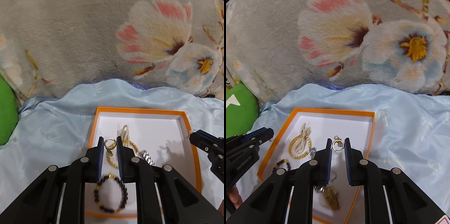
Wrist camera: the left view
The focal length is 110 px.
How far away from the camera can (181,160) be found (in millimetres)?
163

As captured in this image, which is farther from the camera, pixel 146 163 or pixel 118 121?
pixel 118 121

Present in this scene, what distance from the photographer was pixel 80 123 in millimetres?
232

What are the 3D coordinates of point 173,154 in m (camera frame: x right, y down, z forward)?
(0.125, 0.086, 0.175)

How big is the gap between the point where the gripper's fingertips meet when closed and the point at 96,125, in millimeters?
84

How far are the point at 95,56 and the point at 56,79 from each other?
12.3cm

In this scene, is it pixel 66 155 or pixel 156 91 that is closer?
pixel 66 155

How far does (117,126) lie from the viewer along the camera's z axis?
0.735 ft

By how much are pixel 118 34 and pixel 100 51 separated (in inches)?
2.22

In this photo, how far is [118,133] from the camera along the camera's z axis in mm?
213

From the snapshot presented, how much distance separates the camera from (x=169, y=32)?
0.500 feet

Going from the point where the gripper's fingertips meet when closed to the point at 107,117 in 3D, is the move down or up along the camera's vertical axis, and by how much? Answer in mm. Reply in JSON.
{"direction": "up", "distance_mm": 22}

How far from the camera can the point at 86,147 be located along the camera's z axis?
0.198 metres

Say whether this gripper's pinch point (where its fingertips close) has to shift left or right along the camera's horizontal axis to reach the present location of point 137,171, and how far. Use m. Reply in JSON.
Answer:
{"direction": "right", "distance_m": 0.021}

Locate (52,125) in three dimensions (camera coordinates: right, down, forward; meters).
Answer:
(-0.140, 0.033, 0.221)

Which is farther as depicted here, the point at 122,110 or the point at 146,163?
the point at 122,110

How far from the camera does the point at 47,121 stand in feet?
0.746

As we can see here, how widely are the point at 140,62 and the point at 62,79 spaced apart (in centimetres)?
20.2

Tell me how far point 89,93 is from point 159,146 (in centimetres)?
18.9

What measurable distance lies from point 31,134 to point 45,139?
46 millimetres

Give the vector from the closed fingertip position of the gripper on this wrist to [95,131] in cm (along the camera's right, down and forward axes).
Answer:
(-2.9, 0.3, 7.0)

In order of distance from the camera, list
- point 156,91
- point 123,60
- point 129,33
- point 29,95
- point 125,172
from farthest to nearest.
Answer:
1. point 29,95
2. point 156,91
3. point 123,60
4. point 129,33
5. point 125,172

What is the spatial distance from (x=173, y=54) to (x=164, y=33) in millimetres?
61

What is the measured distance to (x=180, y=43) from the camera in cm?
16.9

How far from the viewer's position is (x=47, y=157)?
0.566 ft

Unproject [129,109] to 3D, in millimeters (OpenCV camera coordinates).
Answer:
(37, -4, 223)

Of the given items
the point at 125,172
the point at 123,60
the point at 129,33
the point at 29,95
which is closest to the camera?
the point at 125,172
